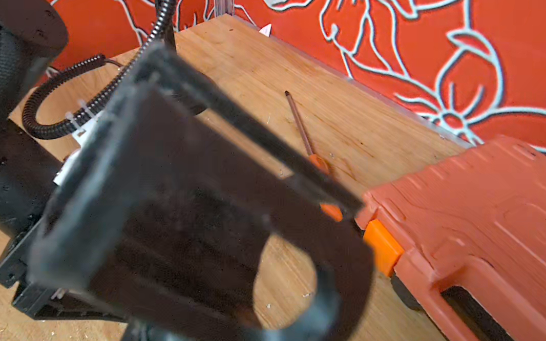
What's the 3D distance the point at column 377, row 123 to the point at column 407, row 318? Measure in cm. Roughly is fine.

Around 25 cm

The point at column 523, row 108 to the point at column 213, row 47, how far? Measure in cm. Roughly is fine.

Around 46 cm

Give me the depth of the point at column 213, row 47. Measure in cm. Roughly is fine.

Around 64 cm

Is the point at column 407, row 318 located more distant from the camera compared to the point at column 377, row 123?

No

I want to know how far the point at column 483, row 29 is from the camera. Measure in cm. Roughly is fine.

Around 45 cm

How far is the point at column 428, row 320 away from the point at column 500, row 38? Measure in cm. Roughly is fine.

Around 30 cm

